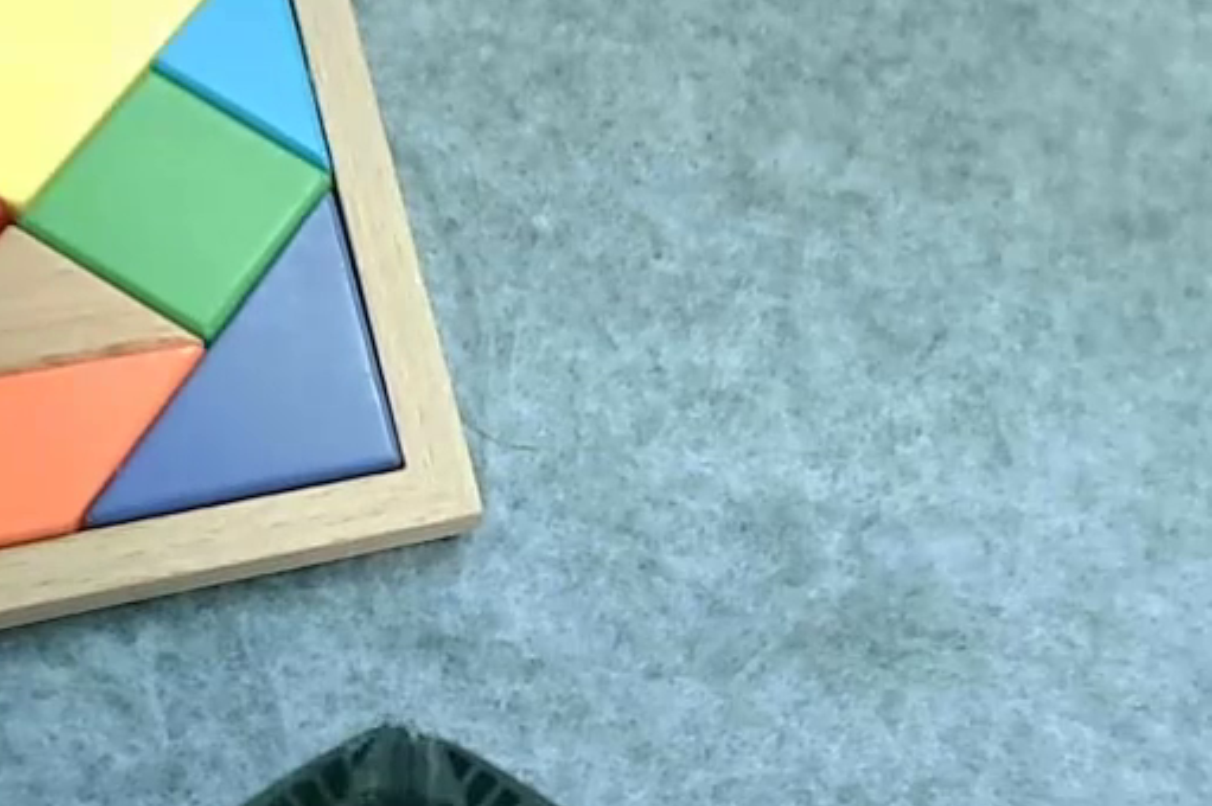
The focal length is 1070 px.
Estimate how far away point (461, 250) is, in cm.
18.9
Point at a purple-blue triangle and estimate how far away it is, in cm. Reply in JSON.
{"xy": [276, 380], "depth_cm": 16.8}
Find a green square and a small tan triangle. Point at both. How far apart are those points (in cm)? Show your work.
Green square: at (181, 202), depth ≈ 17.2 cm
Small tan triangle: at (15, 321), depth ≈ 16.4 cm
Gap across the image ≈ 3.1 cm
Depth gap = 17.2 - 16.4 = 0.8 cm
Straight-line distance = √(gap across the image² + depth gap²) = √(3.1² + 0.8²) = 3.2 cm
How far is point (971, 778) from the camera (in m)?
0.178
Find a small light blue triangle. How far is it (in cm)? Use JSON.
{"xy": [252, 60], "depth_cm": 18.1}
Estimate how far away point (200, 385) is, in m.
0.166
